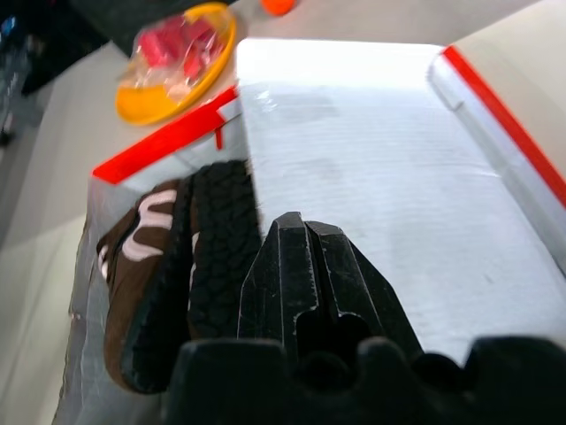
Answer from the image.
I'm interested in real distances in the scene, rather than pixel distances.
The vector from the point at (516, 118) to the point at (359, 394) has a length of 208mm.
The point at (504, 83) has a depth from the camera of 214mm.
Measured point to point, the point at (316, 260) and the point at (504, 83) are 215mm apart.
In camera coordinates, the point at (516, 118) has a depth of 196mm.
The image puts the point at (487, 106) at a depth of 196mm.
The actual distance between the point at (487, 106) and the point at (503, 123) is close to 15mm.
